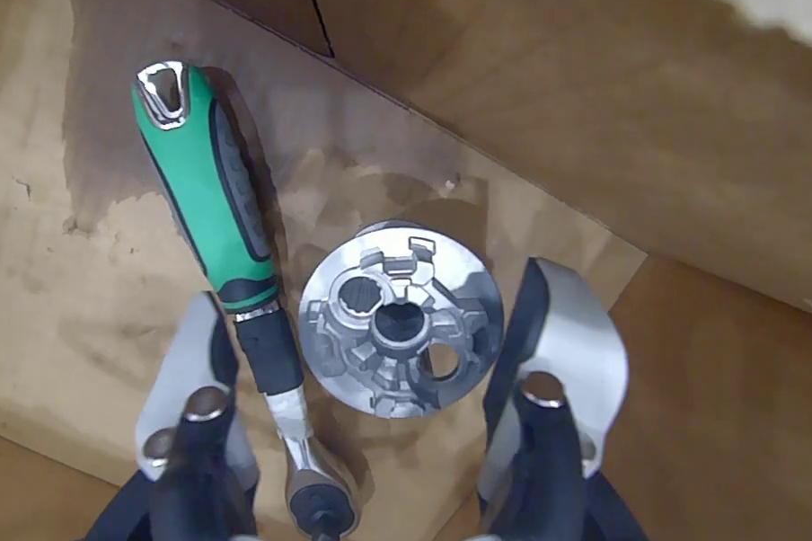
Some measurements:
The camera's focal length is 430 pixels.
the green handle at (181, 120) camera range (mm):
134
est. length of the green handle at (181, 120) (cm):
8.7
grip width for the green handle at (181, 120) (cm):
2.7
